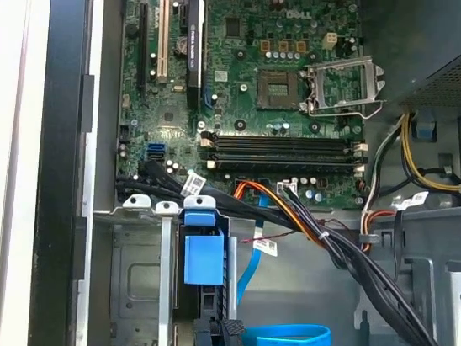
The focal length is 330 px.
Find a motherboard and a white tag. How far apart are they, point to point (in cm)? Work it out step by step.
Motherboard: at (242, 88), depth ≈ 34.0 cm
White tag: at (267, 246), depth ≈ 28.0 cm
Difference across the image ≈ 15.4 cm
Depth difference = 34.0 − 28.0 = 6.0 cm
Straight-line distance = √(difference across the image² + depth difference²) = √(15.4² + 6.0²) = 16.5 cm
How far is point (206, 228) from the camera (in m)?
0.187
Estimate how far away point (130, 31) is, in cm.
34.2
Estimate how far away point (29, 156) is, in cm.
35.0
